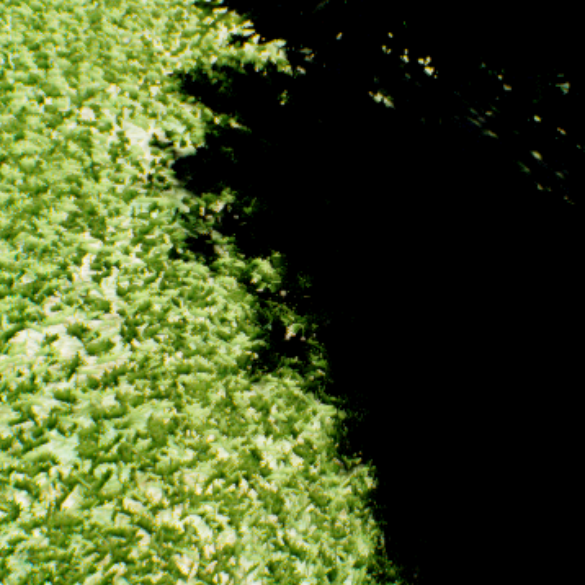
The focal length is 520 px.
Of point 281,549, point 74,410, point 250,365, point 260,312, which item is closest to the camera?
point 281,549

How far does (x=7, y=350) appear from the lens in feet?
9.83

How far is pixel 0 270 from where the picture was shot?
3.30 metres

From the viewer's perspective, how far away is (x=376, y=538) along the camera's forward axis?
8.64 ft

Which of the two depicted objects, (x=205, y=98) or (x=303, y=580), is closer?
(x=303, y=580)

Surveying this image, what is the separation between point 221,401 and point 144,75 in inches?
157

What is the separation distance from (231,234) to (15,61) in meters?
2.83

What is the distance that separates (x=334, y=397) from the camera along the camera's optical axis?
3201 mm

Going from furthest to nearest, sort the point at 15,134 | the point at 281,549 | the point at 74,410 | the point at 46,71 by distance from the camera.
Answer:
the point at 46,71 > the point at 15,134 > the point at 74,410 > the point at 281,549

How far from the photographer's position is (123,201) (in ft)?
13.2

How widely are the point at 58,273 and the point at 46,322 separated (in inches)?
15.9

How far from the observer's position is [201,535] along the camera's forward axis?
2547 millimetres

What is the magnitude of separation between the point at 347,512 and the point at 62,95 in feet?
14.1

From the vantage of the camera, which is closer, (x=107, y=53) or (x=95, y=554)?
(x=95, y=554)

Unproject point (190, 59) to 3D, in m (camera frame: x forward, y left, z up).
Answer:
(6.26, 1.14, 2.71)

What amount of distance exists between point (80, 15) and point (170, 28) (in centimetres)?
97

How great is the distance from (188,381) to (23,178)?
205 cm

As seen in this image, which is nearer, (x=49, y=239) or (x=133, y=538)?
(x=133, y=538)

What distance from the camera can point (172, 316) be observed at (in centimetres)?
345

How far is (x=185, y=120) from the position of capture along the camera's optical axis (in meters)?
5.18

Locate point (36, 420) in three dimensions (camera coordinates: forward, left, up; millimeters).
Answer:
(2754, 1198, -611)

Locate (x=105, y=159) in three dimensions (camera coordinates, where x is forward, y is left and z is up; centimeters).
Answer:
(439, 144, 106)

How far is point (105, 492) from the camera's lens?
260cm
